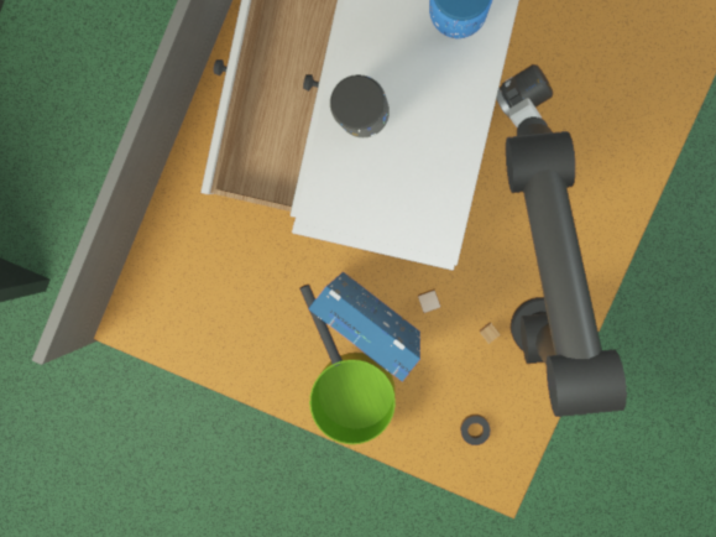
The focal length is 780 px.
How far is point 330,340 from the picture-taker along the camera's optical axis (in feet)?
5.03

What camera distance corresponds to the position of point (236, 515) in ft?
7.95

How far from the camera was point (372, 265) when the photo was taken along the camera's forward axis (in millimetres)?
1616

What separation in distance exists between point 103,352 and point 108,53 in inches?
34.98

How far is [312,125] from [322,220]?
0.15m

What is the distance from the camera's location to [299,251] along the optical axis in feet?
5.33

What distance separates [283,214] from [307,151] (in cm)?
43.2

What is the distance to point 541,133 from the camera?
1.28 metres

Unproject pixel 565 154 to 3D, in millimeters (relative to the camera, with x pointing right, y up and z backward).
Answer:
(334, 184, -1225)

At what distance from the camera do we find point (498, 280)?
159.7cm

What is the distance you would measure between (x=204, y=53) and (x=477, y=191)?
61.6 cm

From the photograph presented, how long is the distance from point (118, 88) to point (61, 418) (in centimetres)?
101.1

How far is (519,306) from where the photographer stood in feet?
5.18

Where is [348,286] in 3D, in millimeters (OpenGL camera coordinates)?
(-18, -34, -1489)

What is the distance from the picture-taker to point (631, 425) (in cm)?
230.5

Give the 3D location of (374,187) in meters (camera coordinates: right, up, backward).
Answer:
(0.025, 0.123, -1.181)

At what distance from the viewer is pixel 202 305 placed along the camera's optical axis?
1.65 m

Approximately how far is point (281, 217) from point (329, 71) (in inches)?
19.80
